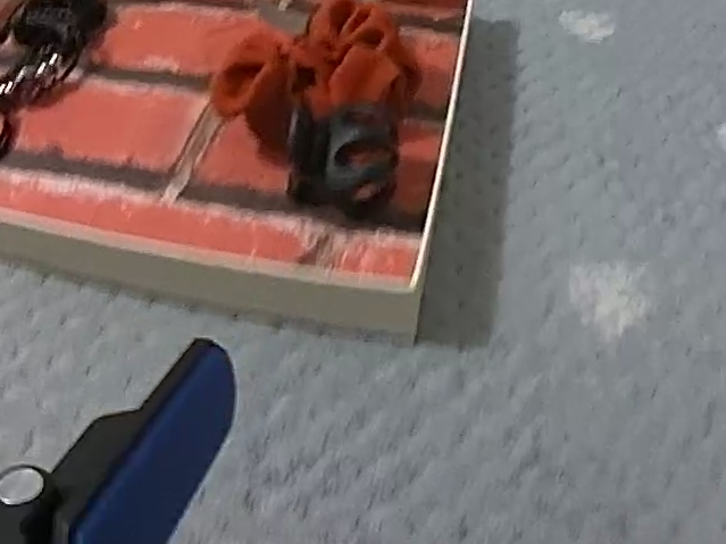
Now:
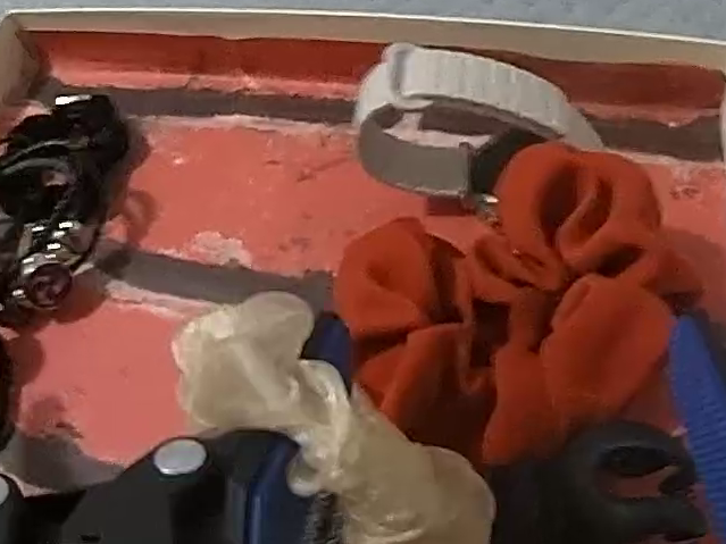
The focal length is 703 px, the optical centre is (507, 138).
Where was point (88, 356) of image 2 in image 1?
[69, 114]
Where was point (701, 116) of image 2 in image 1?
[454, 14]
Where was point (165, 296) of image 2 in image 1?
[122, 86]
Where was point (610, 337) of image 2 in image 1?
[359, 71]
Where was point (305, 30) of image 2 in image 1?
out of view
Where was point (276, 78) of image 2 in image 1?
out of view
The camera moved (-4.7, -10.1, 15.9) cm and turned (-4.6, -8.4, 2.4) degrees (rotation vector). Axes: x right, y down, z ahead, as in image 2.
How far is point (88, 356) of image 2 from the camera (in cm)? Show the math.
Match in image 1: (69, 114)
Lens distortion: too large to triangulate
Depth by eye ≈ 18.7 cm
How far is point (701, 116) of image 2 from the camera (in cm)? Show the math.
Match in image 1: (454, 14)
Lens distortion: small
Without the rotation = (454, 14) rotated by (4.6, 8.4, -2.4) degrees = (551, -45)
Disparity in y = -45 − 116 = -161 px
Pixels from centre = -45 − 138 = -183 px
Depth = (focal length × move down − pixels from centre × move ahead) ÷ disparity = (703 × (-10.1) − (-183) × 15.9) ÷ (-161) = (-7100.3 − (-2909.7)) ÷ (-161) = -4190.6 ÷ (-161) = 26.0 cm
